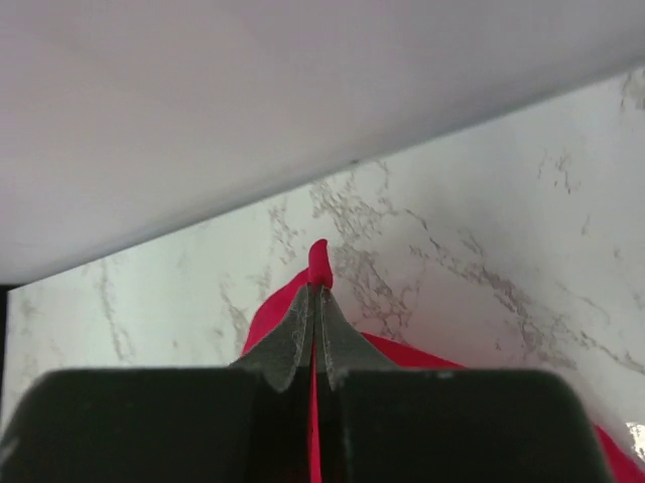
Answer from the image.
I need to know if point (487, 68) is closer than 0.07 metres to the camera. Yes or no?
no
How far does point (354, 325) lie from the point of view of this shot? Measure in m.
around 0.232 metres
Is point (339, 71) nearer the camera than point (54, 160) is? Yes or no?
yes
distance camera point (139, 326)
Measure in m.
around 0.340 metres
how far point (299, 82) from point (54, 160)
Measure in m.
around 0.146 metres
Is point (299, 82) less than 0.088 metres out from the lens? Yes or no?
no
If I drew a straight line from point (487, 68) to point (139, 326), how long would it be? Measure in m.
around 0.322 metres
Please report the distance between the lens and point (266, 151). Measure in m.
around 0.237 metres
